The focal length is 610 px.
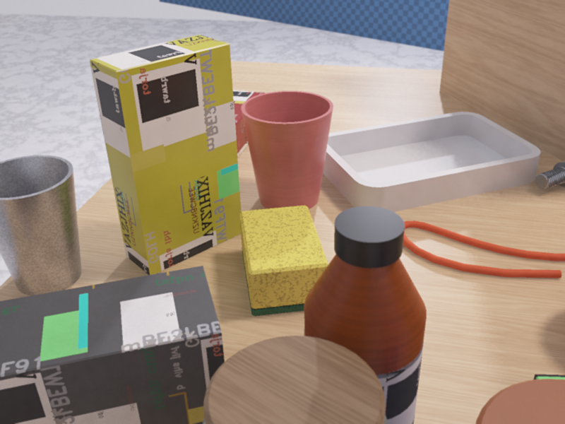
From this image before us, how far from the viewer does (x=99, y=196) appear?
606 mm

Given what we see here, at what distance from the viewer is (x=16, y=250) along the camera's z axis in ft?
1.449

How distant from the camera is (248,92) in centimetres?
74.4

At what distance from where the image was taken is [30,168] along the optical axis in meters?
0.476

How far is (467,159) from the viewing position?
2.136ft

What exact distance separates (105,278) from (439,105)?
1.657ft

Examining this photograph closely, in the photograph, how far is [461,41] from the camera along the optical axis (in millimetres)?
771

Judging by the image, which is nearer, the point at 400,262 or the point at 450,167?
the point at 400,262

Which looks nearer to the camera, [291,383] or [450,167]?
[291,383]

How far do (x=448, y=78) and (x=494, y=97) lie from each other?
98 millimetres

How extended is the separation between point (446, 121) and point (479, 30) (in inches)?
5.29

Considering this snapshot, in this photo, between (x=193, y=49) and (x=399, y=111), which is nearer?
(x=193, y=49)

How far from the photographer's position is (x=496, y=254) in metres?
0.503

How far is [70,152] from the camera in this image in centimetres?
281.0

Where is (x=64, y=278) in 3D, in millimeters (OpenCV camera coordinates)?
(-169, 51, 470)

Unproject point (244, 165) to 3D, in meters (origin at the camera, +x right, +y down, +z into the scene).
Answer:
(-0.041, -0.051, 0.660)

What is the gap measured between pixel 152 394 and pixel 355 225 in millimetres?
152
